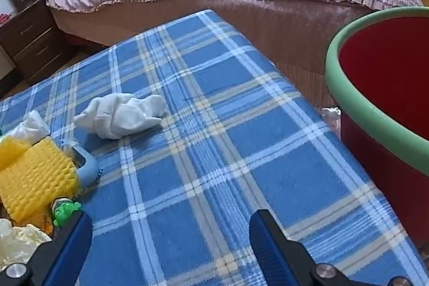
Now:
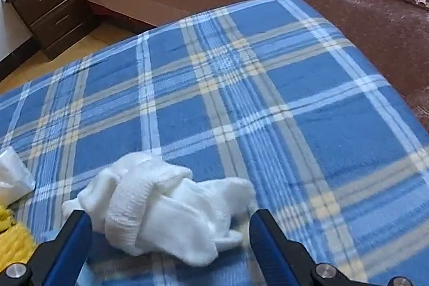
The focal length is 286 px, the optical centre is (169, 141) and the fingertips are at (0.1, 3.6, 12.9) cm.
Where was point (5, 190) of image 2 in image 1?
[33, 133]
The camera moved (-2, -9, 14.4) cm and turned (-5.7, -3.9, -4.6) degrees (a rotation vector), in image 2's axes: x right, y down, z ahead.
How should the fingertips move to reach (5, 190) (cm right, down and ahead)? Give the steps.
Match in image 1: (33, 133)
Lens distortion: too large to triangulate
Depth ≈ 18.3 cm
Right of the camera ≈ -12.0 cm
Down from the camera ≈ 3.6 cm
From the fingertips = (right, down, depth) − fingertips = (-12.0, 3.6, 18.3) − (0.1, 3.6, 12.9) = (-12.1, 0.0, 5.4) cm
If I closed now, would that point be between the fingertips? no
